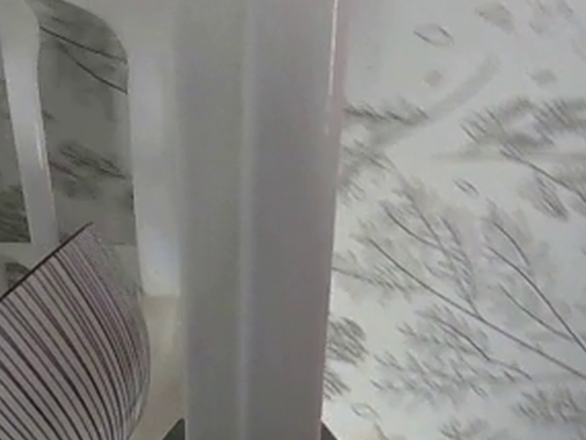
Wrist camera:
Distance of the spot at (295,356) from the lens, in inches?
3.8

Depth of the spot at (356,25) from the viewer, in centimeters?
22.7

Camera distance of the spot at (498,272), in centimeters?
25.6

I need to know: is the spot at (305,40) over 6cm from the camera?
Yes

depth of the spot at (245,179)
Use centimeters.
8.8

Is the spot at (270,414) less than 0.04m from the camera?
No

